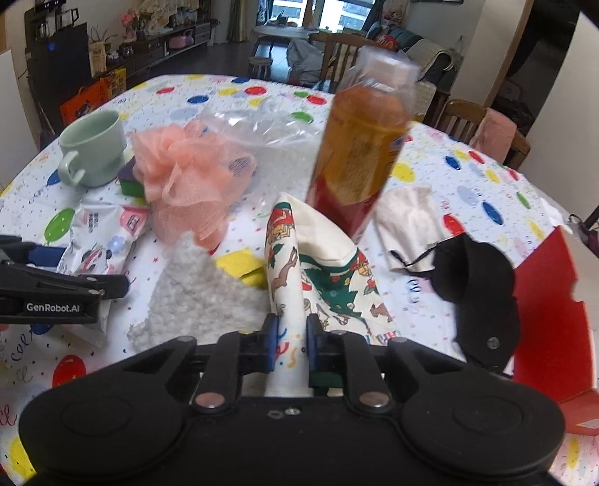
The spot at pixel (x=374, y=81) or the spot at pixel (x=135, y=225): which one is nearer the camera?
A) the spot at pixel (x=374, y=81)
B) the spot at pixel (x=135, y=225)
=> A
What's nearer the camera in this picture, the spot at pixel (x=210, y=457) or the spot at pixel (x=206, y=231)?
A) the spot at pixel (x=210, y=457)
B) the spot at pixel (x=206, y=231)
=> A
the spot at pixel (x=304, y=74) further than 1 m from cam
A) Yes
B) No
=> A
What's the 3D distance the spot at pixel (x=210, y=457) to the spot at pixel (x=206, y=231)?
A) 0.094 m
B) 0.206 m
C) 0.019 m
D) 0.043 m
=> B
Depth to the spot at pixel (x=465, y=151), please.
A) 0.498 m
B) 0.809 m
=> A
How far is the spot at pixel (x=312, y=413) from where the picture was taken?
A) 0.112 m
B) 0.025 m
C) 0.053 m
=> C
